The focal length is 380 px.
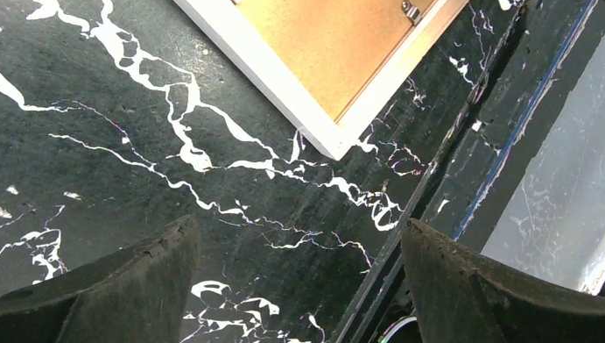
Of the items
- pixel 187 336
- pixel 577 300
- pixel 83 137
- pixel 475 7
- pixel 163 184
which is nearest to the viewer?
pixel 577 300

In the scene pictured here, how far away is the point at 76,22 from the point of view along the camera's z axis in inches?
6.54

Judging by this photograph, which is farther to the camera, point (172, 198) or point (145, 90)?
point (172, 198)

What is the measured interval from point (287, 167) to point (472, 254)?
15.7 centimetres

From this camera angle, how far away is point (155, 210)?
0.211 meters

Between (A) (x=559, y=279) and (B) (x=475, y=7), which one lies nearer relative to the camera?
(B) (x=475, y=7)

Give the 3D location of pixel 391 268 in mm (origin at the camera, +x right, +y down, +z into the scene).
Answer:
(81, 88, 342)

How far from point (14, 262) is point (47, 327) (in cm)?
15.6

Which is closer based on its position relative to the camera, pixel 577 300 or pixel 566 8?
pixel 577 300

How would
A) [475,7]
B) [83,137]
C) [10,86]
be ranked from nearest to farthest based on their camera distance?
[10,86] < [83,137] < [475,7]

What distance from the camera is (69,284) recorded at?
0.081 metres

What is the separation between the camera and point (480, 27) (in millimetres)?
301

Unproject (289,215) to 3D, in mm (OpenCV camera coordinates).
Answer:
(-9, 30, 260)

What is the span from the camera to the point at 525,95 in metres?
0.366

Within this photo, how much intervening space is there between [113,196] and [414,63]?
0.198m

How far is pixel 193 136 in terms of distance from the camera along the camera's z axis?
0.685 feet

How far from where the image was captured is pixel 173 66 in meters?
0.192

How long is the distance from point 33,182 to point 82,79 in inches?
2.12

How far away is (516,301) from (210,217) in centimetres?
18.7

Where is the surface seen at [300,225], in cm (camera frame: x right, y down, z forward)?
(-0.1, 3.8, 26.9)

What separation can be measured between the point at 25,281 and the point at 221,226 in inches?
4.06

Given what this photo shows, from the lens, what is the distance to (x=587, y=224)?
0.557 meters

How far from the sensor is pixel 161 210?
0.212 m
